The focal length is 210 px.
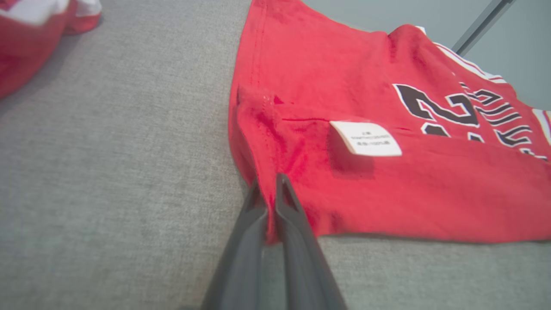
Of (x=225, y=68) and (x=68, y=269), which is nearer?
(x=68, y=269)

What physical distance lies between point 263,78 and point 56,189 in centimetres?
13.1

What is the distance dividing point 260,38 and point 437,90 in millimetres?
177

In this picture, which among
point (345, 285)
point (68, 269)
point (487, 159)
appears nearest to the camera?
point (68, 269)

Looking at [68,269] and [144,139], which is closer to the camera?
[68,269]

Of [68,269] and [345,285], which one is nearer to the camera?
[68,269]

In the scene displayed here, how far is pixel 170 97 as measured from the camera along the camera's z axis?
11.9 centimetres

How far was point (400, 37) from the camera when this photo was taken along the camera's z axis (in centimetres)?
23.5

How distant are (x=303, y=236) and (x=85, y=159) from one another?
99 millimetres

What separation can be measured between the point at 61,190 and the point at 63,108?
46 mm

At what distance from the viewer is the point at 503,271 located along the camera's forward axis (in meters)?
0.118

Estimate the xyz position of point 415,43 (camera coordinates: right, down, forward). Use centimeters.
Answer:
(15.8, -13.8, 23.3)

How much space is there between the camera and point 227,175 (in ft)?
0.341

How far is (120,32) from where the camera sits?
0.463 ft

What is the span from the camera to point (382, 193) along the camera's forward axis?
4.72 inches

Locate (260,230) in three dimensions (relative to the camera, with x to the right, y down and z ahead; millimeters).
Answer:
(-5, 22, 73)

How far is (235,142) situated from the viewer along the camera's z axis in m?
0.113

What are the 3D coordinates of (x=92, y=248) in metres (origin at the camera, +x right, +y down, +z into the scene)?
(-0.069, 0.031, 0.076)

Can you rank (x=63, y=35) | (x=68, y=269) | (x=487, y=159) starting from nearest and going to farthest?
1. (x=68, y=269)
2. (x=63, y=35)
3. (x=487, y=159)

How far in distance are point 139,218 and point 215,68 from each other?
0.350 ft

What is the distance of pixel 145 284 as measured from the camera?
0.076m

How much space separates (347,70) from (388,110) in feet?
0.173

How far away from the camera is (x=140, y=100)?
11.3 centimetres
